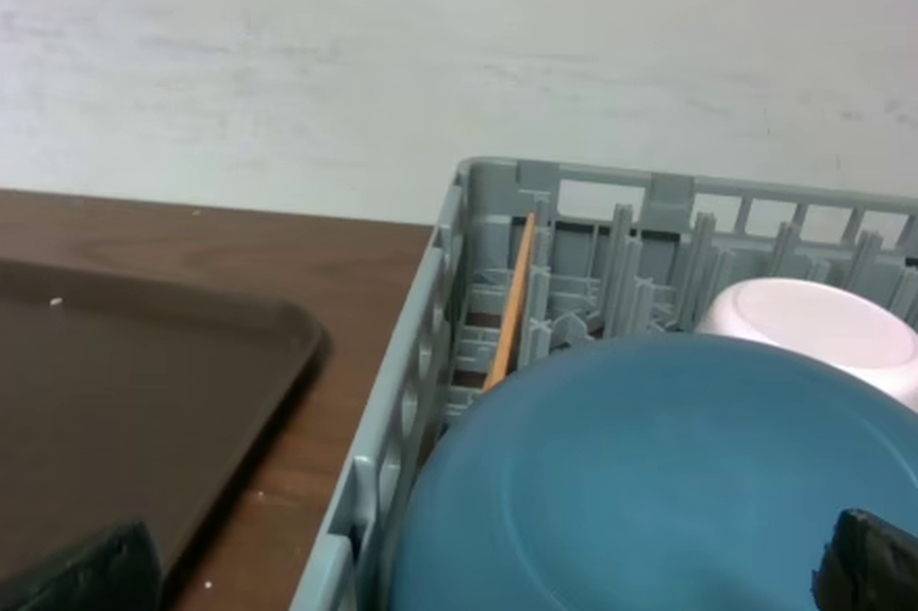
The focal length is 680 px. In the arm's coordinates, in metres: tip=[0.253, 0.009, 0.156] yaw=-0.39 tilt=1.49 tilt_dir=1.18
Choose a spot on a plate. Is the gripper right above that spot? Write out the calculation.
Plate: at (714, 518)
Going straight down, the gripper lands: below the image
Offset right in the image ≈ 0.065 m
Offset up in the image ≈ 0.067 m
Image right, in the arm's axes = (cos(yaw), sin(yaw)) = (cos(-0.39), sin(-0.39)) = (0.925, -0.380)
Image up, in the arm's axes = (-sin(yaw), cos(yaw)) = (0.380, 0.925)
Move = offset right × image right + offset up × image up = 0.065 × (0.925, -0.380) + 0.067 × (0.380, 0.925) = (0.086, 0.037) m
Goal = tip + move = (0.253, 0.009) + (0.086, 0.037) = (0.339, 0.046) m
Length of the move = √(0.086² + 0.037²) = 0.094 m
Lined up (within 0.02 m)? 0.094 ≥ 0.02, so no
